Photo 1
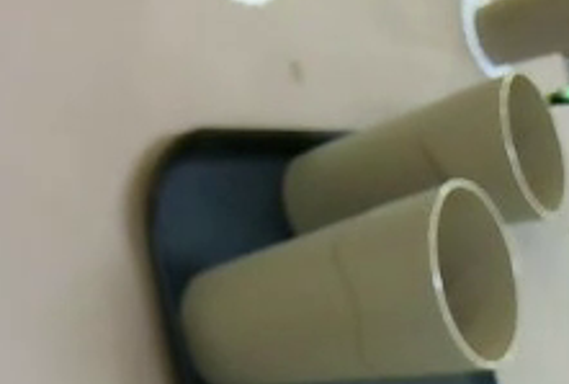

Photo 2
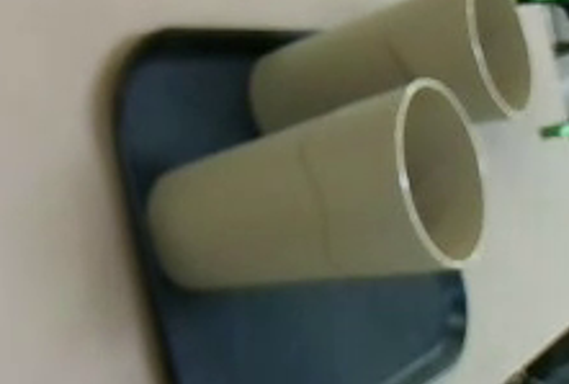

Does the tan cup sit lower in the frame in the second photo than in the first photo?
No.
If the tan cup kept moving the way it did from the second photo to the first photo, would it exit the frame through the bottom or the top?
The bottom.
